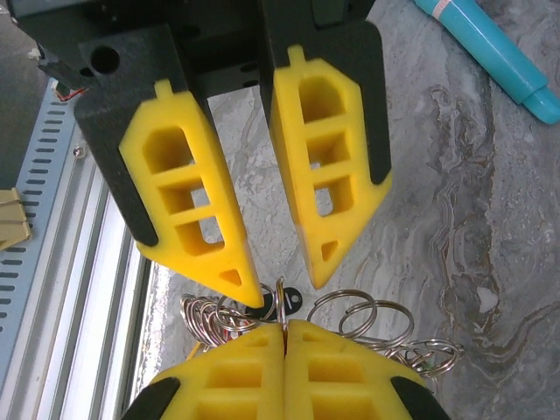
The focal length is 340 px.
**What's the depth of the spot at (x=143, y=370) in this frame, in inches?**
around 10.6 inches

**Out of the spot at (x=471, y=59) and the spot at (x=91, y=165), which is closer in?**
the spot at (x=91, y=165)

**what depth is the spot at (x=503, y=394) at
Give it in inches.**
around 10.6 inches

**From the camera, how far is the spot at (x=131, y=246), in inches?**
around 11.9 inches

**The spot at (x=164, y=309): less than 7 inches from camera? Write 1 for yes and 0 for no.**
0

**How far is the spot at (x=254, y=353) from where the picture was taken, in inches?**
around 2.9 inches

